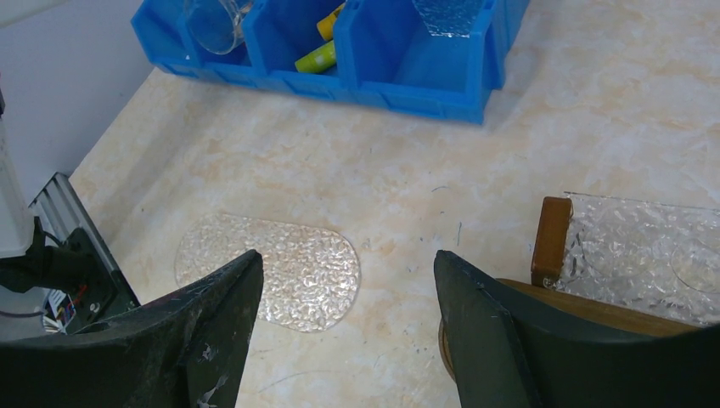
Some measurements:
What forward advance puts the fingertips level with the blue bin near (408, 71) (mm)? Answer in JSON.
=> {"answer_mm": 348}
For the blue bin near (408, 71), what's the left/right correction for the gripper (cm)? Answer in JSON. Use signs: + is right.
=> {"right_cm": 6.6}
